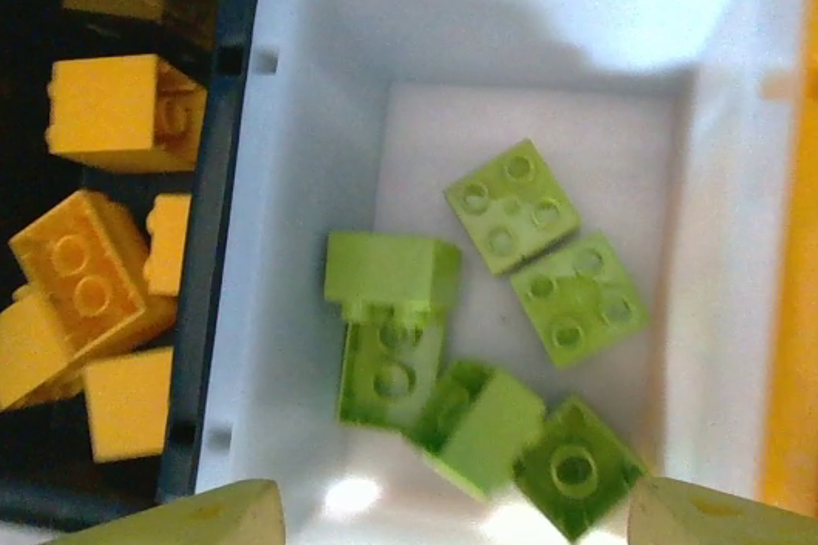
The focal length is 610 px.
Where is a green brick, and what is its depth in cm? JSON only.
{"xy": [579, 471], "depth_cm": 17.8}
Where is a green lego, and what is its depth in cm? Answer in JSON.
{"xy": [511, 206], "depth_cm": 18.7}
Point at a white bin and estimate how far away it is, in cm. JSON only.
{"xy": [419, 47], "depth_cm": 18.2}
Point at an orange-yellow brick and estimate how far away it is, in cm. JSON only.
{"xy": [127, 113], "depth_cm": 19.8}
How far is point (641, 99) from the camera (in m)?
0.20
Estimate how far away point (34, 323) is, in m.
0.20
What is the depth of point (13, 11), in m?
0.19
